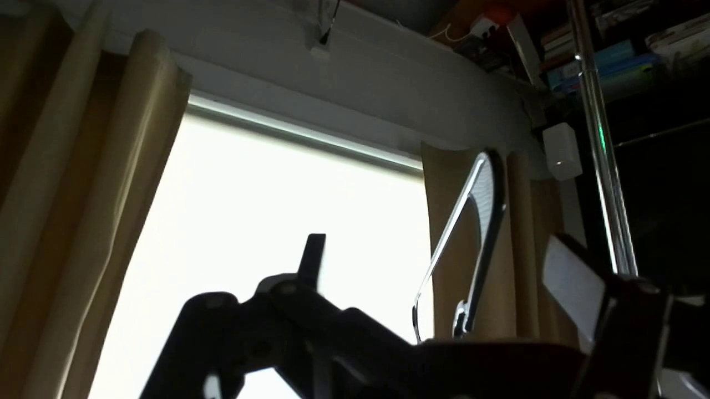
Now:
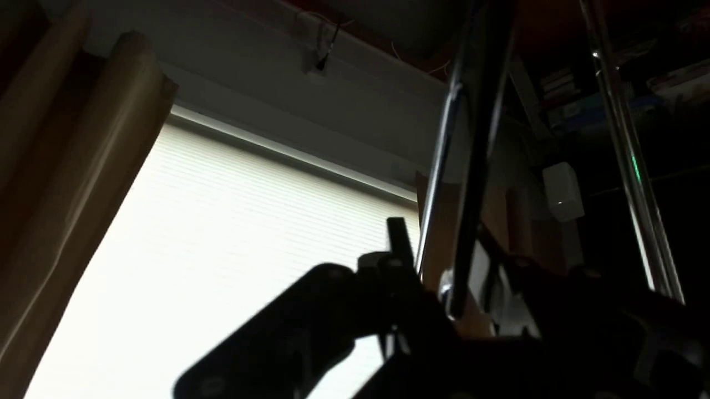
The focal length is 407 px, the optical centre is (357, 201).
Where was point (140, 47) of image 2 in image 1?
[157, 45]
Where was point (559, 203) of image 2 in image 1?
[558, 163]
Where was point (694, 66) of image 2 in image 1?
[692, 22]
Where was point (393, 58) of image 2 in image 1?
[394, 25]
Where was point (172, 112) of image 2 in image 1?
[190, 102]
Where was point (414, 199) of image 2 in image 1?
[419, 167]
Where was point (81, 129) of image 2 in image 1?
[116, 131]
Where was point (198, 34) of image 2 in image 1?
[204, 19]
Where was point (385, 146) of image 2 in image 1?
[390, 116]
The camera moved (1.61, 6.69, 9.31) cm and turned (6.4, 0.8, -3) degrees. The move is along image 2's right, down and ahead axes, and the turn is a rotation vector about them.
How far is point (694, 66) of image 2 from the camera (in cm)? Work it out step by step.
Same point in image 1: (692, 22)
Lens distortion: small
Corrected for the turn = (692, 22) rotated by (-6.4, -0.8, 3) degrees = (677, 92)
Shift in y = 92 - 66 = 26 px
Pixels from centre = 92 - 201 = -109 px
Depth = (focal length * move down - pixels from centre * move ahead) / shift = (407 * 6.69 - (-109) * 9.31) / 26 = (2722.83 - (-1014.79)) / 26 = 3737.62 / 26 = 143.8 cm
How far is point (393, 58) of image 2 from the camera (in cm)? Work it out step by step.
Same point in image 1: (394, 25)
Lens distortion: small
Corrected for the turn = (394, 25) rotated by (-6.4, -0.8, 3) degrees = (395, 79)
Shift in y = 79 - 58 = 21 px
Pixels from centre = 79 - 201 = -122 px
Depth = (focal length * move down - pixels from centre * move ahead) / shift = (407 * 6.69 - (-122) * 9.31) / 21 = (2722.83 - (-1135.82)) / 21 = 3858.65 / 21 = 183.7 cm
